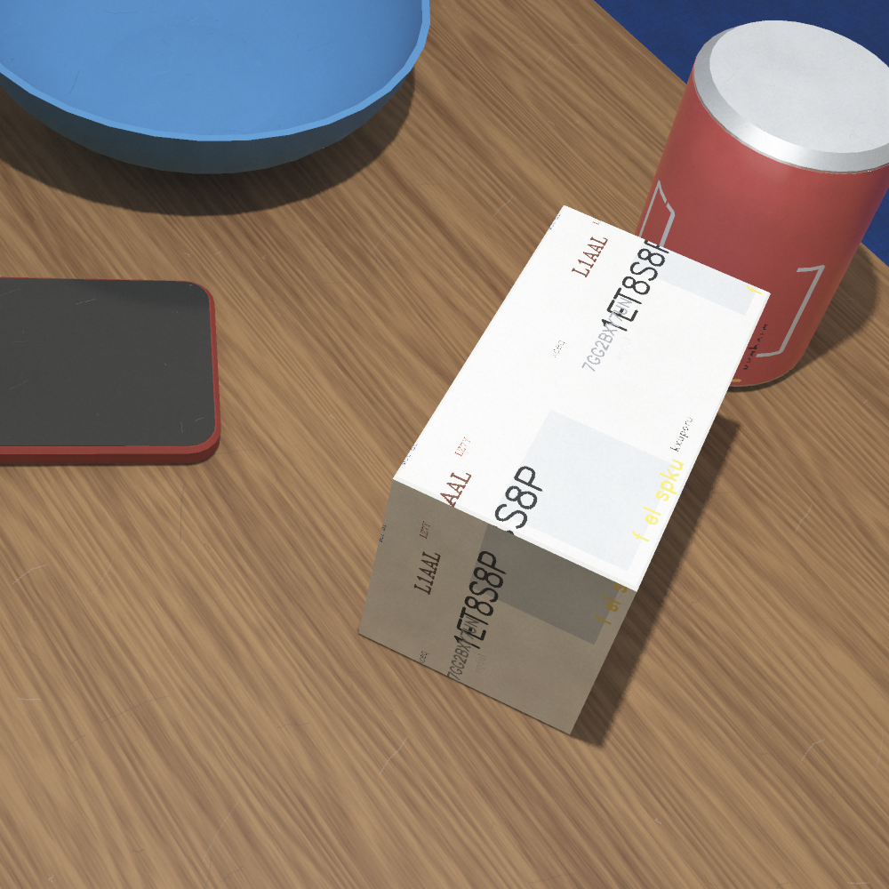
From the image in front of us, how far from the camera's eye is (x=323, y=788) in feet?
1.42

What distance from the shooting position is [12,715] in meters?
0.43

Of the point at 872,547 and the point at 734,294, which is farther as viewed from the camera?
the point at 872,547

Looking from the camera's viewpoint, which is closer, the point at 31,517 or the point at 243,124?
the point at 31,517

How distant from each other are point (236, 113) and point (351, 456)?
17.0 cm

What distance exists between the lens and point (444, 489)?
1.326ft

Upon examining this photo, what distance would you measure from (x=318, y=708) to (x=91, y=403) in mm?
127

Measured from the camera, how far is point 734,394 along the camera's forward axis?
0.55m

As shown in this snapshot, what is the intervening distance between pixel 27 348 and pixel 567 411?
0.19m

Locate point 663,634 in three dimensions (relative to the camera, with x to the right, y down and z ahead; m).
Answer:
(0.069, 0.060, 0.483)

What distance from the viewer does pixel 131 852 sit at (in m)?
0.41

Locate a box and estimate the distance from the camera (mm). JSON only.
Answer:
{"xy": [556, 466], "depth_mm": 415}

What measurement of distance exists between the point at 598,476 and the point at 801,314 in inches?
5.80

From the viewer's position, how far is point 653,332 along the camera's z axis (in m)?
0.45

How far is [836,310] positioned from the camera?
59.0cm

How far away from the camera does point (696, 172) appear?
49.5 centimetres

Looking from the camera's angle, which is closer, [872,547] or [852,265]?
[872,547]

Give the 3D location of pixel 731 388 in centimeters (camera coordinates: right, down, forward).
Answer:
(10.4, -2.0, 55.5)
